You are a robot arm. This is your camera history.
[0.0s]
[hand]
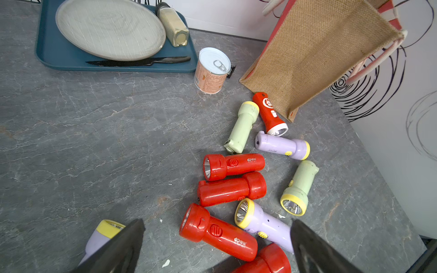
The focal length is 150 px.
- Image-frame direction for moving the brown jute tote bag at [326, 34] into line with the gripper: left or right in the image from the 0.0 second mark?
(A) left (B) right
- (A) left
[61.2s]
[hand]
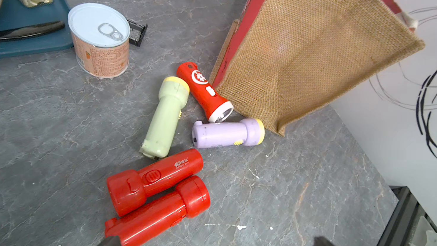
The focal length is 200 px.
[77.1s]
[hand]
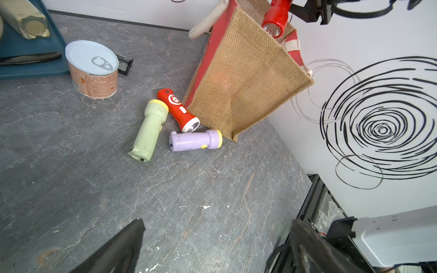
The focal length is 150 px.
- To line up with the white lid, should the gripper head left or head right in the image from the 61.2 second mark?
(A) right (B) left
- (B) left
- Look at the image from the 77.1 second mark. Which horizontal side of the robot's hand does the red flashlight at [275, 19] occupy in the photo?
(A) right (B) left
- (A) right
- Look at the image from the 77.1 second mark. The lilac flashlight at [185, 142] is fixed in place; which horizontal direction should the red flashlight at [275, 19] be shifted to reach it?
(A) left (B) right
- (A) left
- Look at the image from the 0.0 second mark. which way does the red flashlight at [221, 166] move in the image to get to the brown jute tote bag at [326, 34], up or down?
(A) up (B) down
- (A) up
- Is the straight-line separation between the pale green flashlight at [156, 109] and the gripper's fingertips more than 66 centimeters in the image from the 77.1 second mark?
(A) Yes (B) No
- (B) No
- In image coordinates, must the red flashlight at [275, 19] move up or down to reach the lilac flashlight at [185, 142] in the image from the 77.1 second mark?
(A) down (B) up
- (A) down
